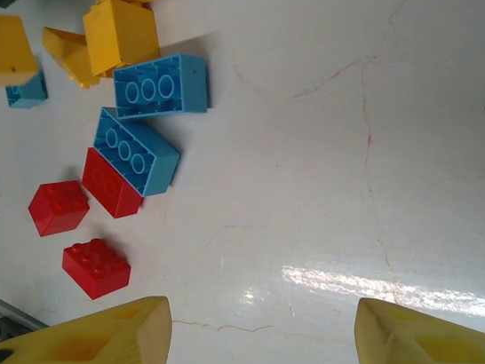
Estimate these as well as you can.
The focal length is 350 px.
With x increasing rightward, is the step dx from the small yellow lego at (x=121, y=32) to the image centre positive?
yes
If the image is read out row by row starting from the top, is the red lego at (x=99, y=270) reached before the yellow brick at (x=66, y=47)?
no
Trimming the picture strip by strip from its bottom, does the red lego at (x=99, y=270) survive longer than the small yellow lego at (x=121, y=32)?
no
Which way should I slide the crop box to centre the red lego at (x=99, y=270), left or right?
left
